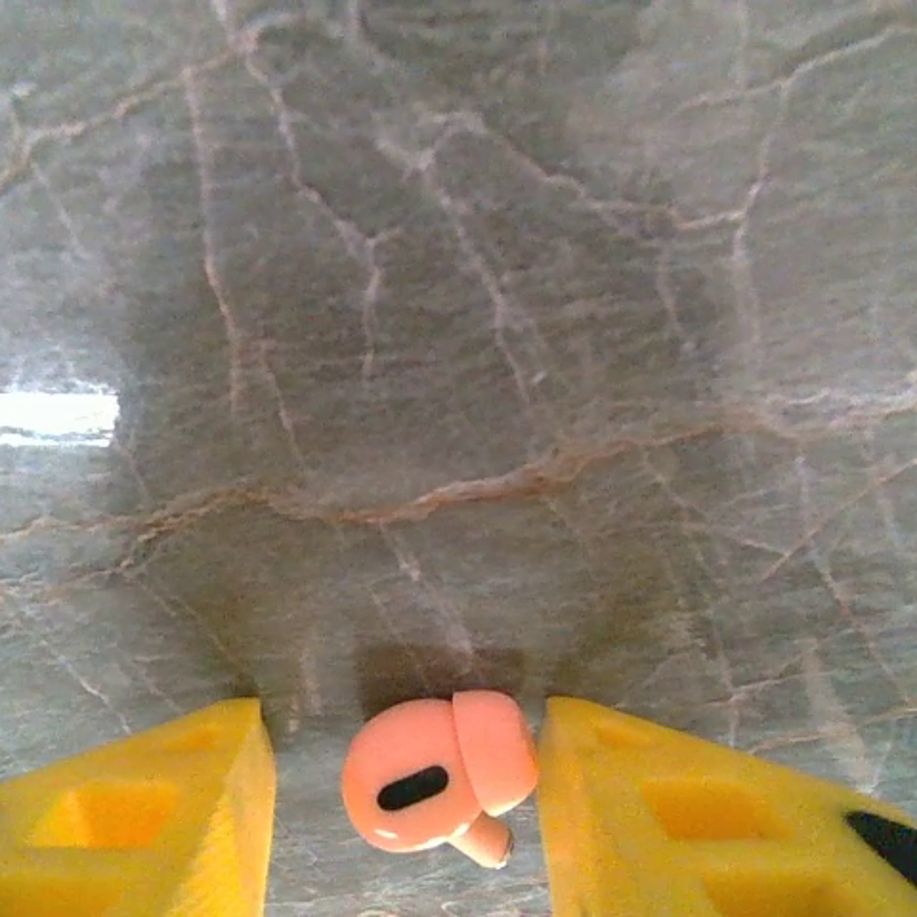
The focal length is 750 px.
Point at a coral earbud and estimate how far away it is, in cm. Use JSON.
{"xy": [432, 768], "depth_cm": 8.1}
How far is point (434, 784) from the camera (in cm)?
8.0
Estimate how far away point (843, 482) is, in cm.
6.9
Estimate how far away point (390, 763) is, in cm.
8.2
